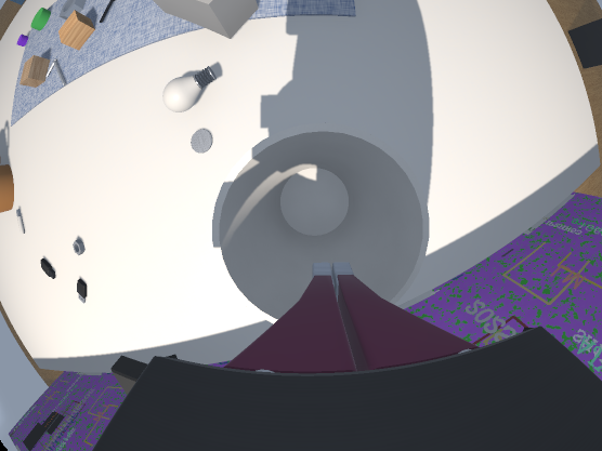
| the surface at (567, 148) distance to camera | 6 inches |
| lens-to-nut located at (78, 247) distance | 8 inches |
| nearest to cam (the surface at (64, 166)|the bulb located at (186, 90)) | The bulb located at (186, 90) |
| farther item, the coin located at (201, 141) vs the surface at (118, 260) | The surface at (118, 260) |
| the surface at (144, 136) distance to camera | 7 inches |
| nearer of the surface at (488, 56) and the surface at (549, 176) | The surface at (488, 56) |
